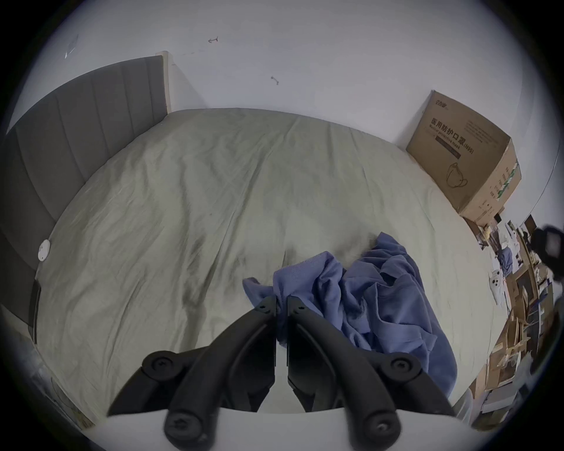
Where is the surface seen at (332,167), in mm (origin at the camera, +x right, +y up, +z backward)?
(133, 157, -414)

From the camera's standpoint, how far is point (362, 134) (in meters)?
0.73

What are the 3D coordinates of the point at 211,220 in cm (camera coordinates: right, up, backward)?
(-11.1, 0.9, -24.7)

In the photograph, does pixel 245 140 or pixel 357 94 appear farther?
pixel 357 94

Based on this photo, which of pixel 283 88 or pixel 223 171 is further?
pixel 283 88

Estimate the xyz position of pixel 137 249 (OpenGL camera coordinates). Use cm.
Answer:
(-21.9, -3.6, -19.0)

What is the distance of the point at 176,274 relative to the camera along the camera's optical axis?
184 mm

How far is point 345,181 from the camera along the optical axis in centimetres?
38.0

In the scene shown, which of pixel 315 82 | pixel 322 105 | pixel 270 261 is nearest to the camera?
pixel 270 261

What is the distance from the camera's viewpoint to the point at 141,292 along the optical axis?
0.16 metres

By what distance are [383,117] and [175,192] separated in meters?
1.08

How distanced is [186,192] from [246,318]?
278mm

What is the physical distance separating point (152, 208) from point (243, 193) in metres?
0.17

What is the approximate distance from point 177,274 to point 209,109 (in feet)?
2.80

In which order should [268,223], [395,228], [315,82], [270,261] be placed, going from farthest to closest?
[315,82] → [395,228] → [268,223] → [270,261]

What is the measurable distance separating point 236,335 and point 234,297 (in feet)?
0.44

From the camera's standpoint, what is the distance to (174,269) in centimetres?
18.8

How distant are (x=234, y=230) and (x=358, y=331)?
8.69 inches

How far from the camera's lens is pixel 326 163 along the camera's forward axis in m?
0.42

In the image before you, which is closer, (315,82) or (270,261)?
(270,261)

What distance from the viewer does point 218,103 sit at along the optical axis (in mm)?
692

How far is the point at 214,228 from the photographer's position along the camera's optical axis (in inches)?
9.42

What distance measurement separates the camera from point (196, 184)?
292 mm
